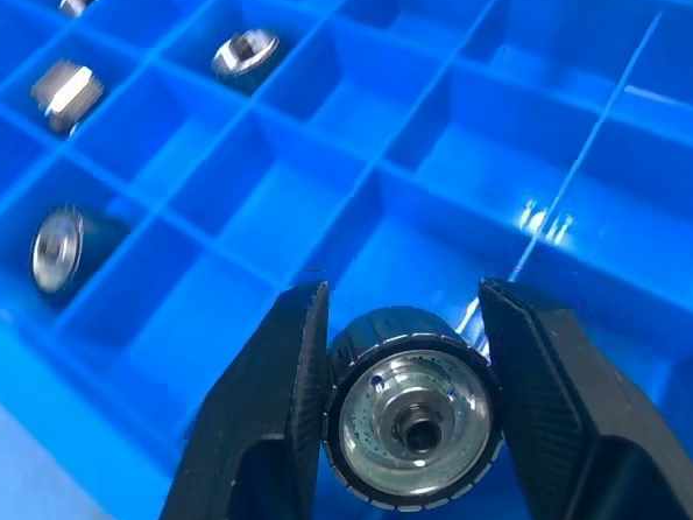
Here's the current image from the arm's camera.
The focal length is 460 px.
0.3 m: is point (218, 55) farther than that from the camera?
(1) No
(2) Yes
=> (1) No
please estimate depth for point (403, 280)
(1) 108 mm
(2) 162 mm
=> (2) 162 mm
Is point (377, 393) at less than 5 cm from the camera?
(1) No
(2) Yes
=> (1) No
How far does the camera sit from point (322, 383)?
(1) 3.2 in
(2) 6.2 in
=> (1) 3.2 in
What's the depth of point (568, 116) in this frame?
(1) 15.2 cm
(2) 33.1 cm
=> (1) 15.2 cm
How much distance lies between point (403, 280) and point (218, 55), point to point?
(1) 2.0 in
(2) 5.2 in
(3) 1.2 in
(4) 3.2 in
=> (2) 5.2 in
